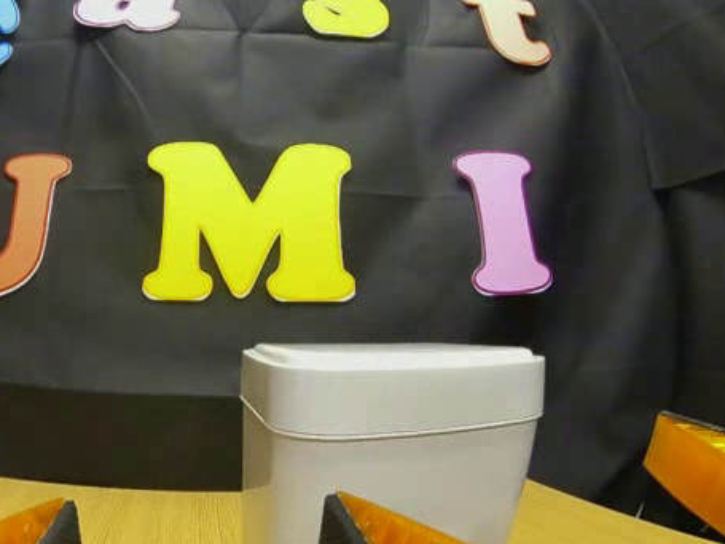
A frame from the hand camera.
The distance of the point at [462, 153] from the white desktop garbage bin @ [394, 493] is about 75.2 cm.
Between the point at [82, 391] and the point at [525, 168], the distance is 86.9 cm.
From the viewpoint of this photo, the white desktop garbage bin @ [394, 493] is 25.6 cm away.
